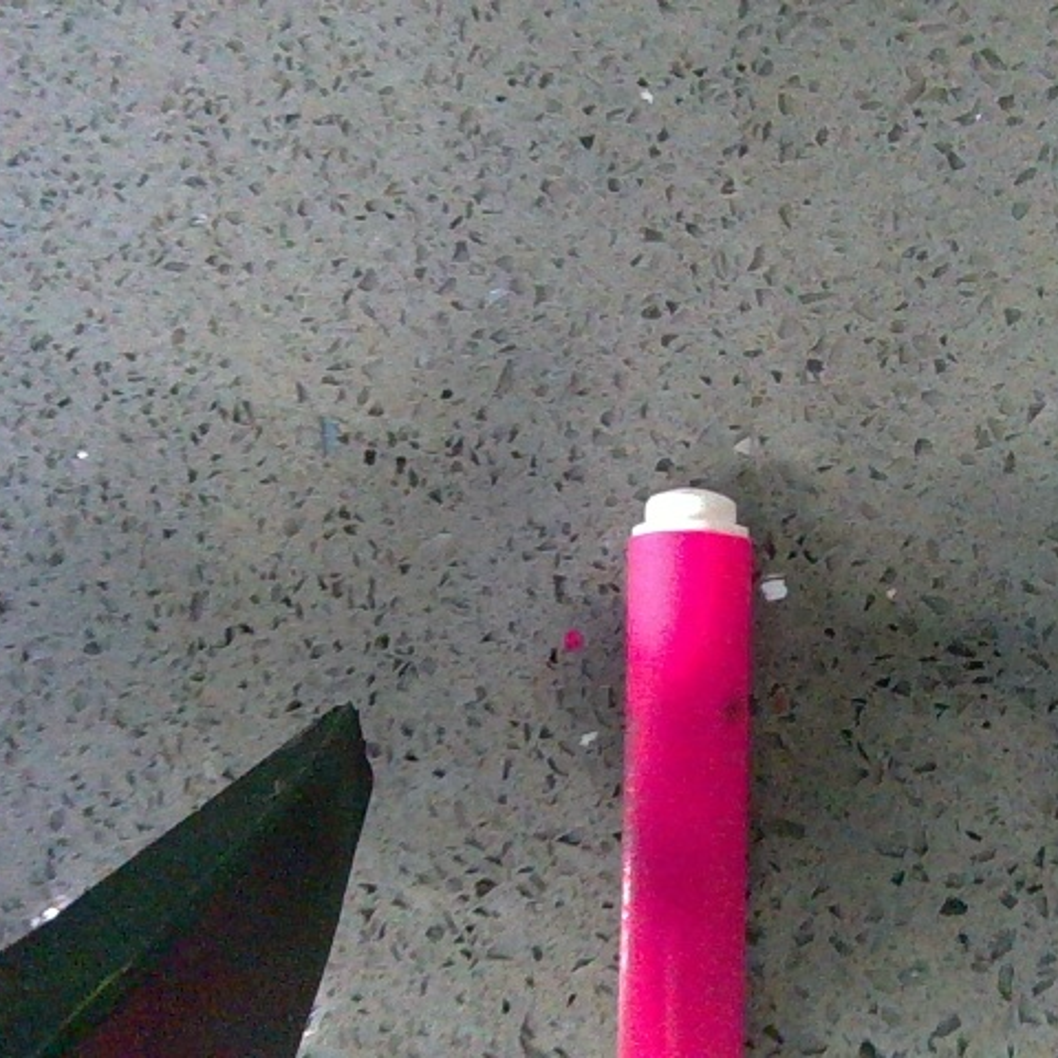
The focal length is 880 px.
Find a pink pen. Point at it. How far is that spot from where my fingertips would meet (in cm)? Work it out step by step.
Where the fingertips would meet: pixel (708, 736), depth ≈ 10.0 cm
Pink pen: pixel (691, 549), depth ≈ 10.3 cm
Forward = object depth − fingertip depth = 10.3 − 10.0 = 0.3 cm
Right of the fingertips ≈ -0.2 cm
Down from the fingertips ≈ -2.1 cm
Straight-line distance = √(forward² + right² + down²) = √(0.3² + (-0.2)² + (-2.1)²) = 2.1 cm
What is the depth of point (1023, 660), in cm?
10.7
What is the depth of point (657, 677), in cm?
10.2
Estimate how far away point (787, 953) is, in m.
0.109
